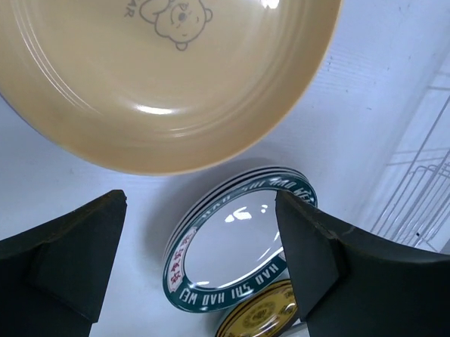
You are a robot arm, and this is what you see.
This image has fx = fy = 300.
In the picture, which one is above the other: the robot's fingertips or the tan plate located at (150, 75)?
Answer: The tan plate located at (150, 75)
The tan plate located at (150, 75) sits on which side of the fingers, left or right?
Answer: Left
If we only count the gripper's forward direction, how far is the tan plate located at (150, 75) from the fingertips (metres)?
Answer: 0.084 metres
